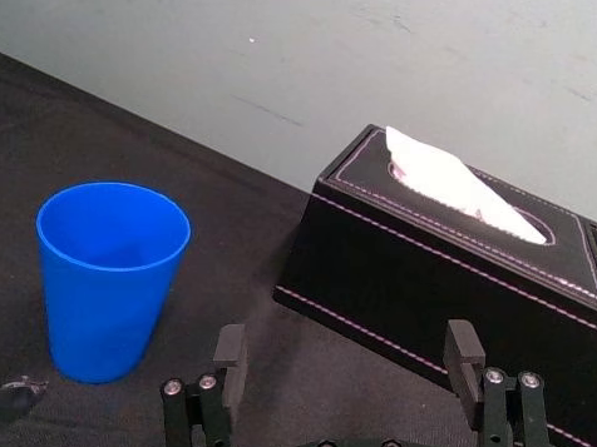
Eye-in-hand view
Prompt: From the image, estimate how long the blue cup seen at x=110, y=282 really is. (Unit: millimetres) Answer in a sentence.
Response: It's 95 millimetres long.

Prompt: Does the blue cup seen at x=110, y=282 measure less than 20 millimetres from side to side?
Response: No.

